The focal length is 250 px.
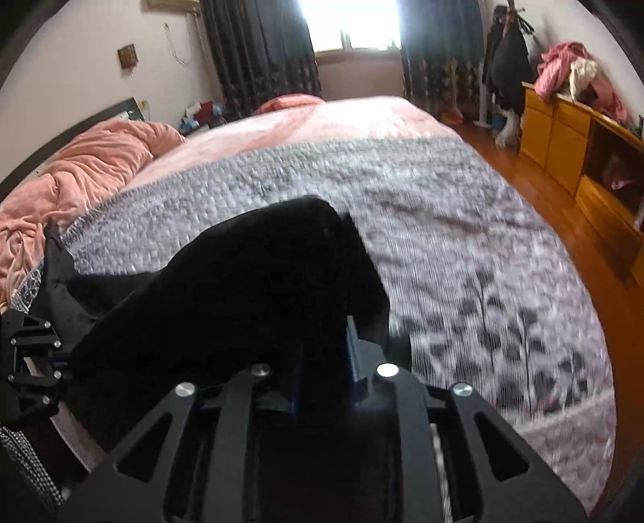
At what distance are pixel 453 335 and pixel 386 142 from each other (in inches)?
17.88

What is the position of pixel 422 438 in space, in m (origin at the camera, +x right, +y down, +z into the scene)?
(0.025, 0.044, 0.047)

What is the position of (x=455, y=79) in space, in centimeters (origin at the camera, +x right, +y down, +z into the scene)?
(154.6, -216.6, 196.0)

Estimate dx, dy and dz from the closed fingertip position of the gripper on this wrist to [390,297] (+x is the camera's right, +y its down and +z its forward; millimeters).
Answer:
(56, -8, 76)

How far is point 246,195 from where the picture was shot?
39.5 centimetres

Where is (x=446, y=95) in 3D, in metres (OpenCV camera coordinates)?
(1.448, -1.989, 2.148)

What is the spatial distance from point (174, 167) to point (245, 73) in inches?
97.83

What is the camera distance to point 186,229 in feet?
1.150

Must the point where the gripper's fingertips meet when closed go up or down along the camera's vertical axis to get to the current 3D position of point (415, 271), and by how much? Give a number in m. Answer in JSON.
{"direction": "up", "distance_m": 0.030}

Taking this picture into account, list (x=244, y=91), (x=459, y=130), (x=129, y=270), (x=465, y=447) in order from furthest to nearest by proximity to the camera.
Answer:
1. (x=244, y=91)
2. (x=459, y=130)
3. (x=129, y=270)
4. (x=465, y=447)

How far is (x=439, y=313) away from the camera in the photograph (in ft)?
0.608

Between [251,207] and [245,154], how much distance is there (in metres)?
0.332

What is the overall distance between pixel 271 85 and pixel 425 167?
2.918 metres

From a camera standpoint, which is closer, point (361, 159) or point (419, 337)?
point (419, 337)

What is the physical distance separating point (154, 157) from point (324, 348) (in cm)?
154.9

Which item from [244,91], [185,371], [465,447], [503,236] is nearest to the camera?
[465,447]

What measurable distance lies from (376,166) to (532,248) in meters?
0.276

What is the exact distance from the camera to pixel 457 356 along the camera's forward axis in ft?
0.512

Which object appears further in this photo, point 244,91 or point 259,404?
point 244,91

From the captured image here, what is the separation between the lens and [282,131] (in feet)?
2.448

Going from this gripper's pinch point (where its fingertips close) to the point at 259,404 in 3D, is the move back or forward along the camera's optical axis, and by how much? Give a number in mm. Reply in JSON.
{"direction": "back", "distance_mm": 64}

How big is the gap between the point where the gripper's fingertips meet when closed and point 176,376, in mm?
116

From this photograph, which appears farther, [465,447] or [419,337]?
[419,337]

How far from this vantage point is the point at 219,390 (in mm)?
71

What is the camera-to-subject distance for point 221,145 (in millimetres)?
799

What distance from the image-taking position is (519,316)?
0.162 m

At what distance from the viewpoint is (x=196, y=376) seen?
0.139 metres
